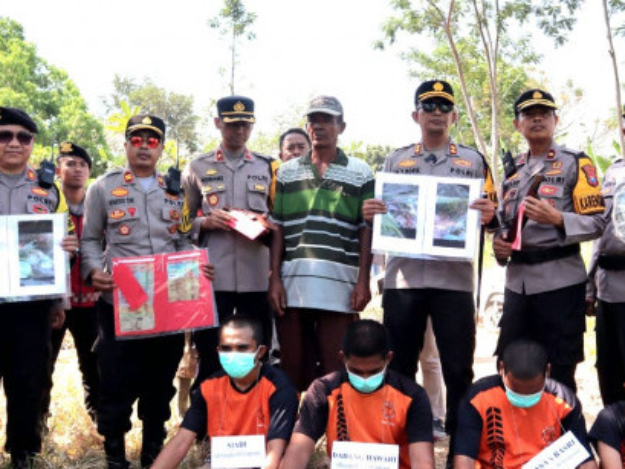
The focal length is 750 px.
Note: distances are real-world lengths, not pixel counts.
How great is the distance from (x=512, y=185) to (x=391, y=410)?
1.58 metres

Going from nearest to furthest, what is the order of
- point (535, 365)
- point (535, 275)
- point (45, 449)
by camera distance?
point (535, 365)
point (535, 275)
point (45, 449)

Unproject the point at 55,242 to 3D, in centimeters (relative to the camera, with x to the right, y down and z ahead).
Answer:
(-150, 4, 451)

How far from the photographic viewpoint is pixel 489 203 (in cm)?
428

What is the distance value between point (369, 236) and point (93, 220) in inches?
68.0

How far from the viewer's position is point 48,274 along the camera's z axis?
4.48 metres

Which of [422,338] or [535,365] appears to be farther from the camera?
[422,338]

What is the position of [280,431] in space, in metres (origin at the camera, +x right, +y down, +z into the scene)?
(-0.17, 1.05, 4.04)

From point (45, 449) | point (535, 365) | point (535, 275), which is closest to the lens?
point (535, 365)

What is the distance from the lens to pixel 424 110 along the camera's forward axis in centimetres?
453

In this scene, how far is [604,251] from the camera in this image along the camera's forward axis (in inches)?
168

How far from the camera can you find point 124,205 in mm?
4755

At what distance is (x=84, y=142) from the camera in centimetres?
4667

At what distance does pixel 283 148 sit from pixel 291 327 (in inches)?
103

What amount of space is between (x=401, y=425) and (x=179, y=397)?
2.54 m

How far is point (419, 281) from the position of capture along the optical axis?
448 cm

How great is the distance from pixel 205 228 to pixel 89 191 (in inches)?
29.7

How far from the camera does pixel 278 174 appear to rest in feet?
16.2

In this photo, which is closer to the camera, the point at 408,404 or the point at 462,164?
the point at 408,404

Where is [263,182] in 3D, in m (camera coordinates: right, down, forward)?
(-0.32, -0.34, 4.96)

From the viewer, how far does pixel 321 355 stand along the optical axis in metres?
4.82

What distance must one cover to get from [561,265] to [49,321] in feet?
10.1
